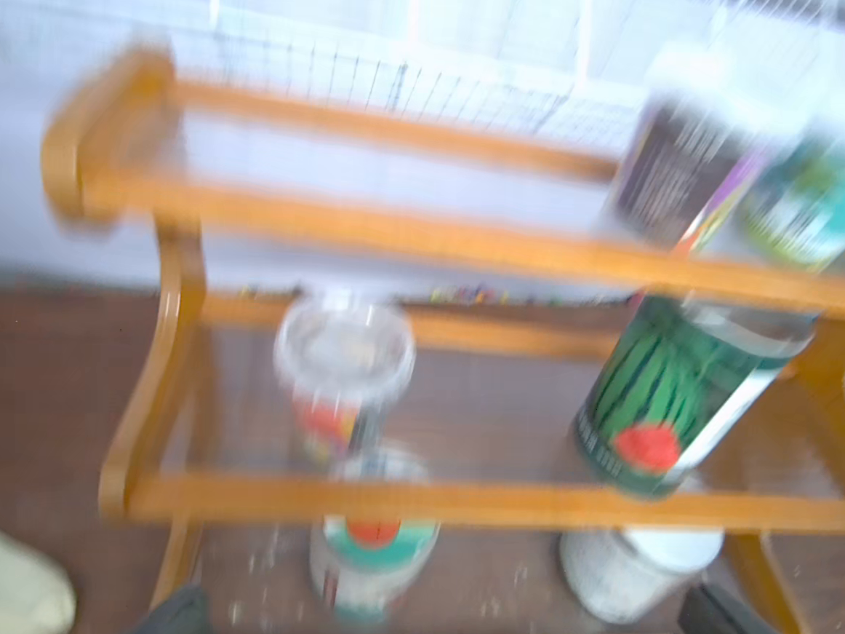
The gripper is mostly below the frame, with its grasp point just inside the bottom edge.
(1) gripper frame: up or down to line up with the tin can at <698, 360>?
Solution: Down.
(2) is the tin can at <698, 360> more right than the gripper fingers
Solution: Yep
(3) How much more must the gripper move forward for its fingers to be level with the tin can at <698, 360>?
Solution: 0.138 metres.
